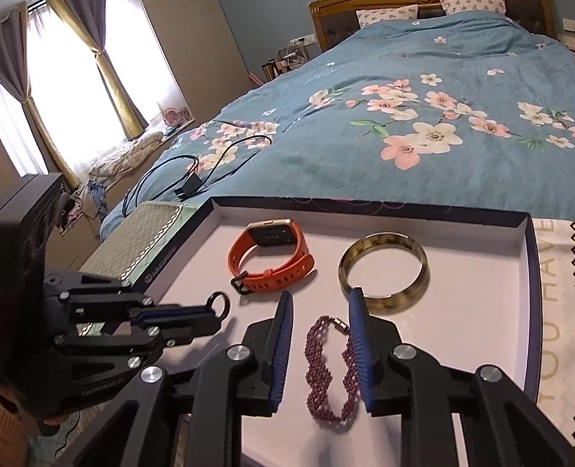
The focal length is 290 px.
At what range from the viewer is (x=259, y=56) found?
95.43 inches

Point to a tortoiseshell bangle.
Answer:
(383, 268)

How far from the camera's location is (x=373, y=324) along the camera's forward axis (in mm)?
89

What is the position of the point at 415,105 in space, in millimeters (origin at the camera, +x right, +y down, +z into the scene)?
(257, -266, 506)

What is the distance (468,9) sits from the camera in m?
1.049

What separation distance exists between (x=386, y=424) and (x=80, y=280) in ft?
0.712

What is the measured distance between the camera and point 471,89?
566 mm

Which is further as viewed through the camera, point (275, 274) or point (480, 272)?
point (275, 274)

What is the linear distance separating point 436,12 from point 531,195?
5.963 ft

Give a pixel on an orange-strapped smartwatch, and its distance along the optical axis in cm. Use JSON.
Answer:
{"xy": [271, 258], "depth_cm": 24.5}

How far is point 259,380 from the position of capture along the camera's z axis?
7.2cm

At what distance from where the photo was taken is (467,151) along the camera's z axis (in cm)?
36.1

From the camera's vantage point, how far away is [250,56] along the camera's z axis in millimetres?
2470

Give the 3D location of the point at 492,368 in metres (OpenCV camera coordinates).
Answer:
(0.056, 0.039, 0.058)

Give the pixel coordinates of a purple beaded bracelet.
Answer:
(332, 368)

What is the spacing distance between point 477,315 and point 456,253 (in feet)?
0.171

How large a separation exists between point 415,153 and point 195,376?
415 millimetres

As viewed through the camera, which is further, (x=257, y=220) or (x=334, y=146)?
(x=334, y=146)

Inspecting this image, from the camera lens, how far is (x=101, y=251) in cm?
41.1

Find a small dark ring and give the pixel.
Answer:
(221, 304)

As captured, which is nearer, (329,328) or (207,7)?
(329,328)
